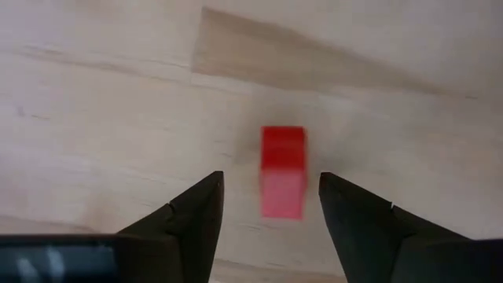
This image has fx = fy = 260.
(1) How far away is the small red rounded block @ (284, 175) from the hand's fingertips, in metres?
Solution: 0.022 metres
